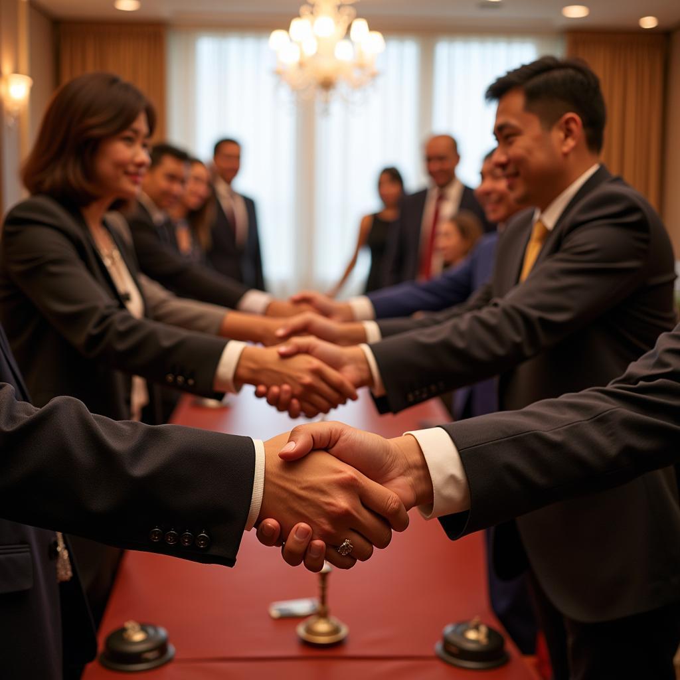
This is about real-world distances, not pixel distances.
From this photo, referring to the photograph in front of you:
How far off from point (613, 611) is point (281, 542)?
691 mm

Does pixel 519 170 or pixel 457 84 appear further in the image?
pixel 457 84

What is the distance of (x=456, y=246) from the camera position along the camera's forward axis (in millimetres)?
4562

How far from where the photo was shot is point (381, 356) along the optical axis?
79.1 inches

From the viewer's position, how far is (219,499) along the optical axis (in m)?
1.22

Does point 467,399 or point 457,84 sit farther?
point 457,84

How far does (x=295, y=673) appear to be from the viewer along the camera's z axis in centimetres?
152

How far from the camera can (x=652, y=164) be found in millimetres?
10109

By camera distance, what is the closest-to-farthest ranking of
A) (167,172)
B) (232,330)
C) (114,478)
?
(114,478) → (232,330) → (167,172)

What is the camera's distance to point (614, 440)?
4.29 feet

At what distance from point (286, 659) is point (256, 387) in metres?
0.82

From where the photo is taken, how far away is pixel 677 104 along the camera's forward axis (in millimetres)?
9969

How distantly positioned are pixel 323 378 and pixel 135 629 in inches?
31.0

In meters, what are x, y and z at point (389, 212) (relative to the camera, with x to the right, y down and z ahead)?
(0.44, -1.14, 7.76)

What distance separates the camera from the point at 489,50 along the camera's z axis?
10008 millimetres

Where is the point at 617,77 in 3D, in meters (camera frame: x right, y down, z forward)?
(3.22, -3.04, 10.02)

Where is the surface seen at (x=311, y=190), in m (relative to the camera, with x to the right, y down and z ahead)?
(-0.34, -1.75, 10.16)

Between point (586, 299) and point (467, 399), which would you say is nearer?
point (586, 299)

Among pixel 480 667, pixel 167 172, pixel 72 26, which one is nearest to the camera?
pixel 480 667

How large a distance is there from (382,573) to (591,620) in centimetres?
51

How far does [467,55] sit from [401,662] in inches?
369

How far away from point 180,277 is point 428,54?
727cm

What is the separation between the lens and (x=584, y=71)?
1.99 m
